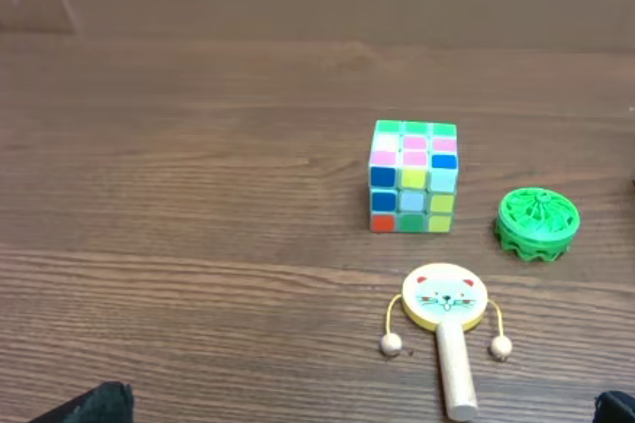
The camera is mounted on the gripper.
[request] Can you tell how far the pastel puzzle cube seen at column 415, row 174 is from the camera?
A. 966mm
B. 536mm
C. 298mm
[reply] C.
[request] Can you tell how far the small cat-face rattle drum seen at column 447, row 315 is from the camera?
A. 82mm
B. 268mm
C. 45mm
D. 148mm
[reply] B.
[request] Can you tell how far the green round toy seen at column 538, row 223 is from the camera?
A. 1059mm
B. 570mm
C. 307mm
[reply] C.
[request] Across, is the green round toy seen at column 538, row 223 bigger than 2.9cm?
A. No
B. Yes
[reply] B.
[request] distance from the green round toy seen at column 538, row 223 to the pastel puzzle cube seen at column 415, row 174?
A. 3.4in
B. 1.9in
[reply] A.
